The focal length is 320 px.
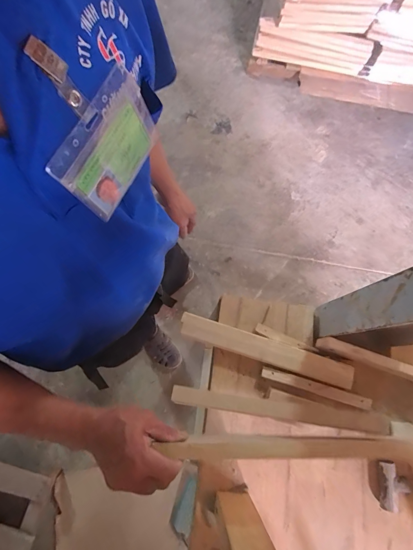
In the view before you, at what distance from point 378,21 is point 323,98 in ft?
1.193

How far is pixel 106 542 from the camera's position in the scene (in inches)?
46.87

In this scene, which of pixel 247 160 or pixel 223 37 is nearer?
pixel 247 160

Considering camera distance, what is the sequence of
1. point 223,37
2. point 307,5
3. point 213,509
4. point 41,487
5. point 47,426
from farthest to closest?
point 223,37
point 307,5
point 41,487
point 213,509
point 47,426

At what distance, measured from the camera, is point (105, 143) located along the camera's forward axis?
0.255 m

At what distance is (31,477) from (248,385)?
39.71 inches

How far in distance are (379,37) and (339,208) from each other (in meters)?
0.801

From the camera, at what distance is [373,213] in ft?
5.221

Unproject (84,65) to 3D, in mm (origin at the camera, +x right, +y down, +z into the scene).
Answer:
(-84, -145, 221)

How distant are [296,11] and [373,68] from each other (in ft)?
1.641

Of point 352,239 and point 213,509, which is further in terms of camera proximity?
point 352,239

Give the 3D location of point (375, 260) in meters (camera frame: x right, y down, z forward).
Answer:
(0.806, -0.067, 1.523)

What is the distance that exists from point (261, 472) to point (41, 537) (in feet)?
3.590

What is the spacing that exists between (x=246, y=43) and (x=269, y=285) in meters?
1.389

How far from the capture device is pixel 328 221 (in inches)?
61.71

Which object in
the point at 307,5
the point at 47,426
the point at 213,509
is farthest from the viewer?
the point at 307,5

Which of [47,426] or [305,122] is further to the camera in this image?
[305,122]

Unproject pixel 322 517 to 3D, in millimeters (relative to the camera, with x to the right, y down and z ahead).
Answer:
(223, 466, 611)

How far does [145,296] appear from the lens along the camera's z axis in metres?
0.494

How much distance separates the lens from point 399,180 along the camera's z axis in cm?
163.3

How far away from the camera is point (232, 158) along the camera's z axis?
1.635 metres

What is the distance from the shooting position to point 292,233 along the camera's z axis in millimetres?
1552

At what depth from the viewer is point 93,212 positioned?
0.898 feet
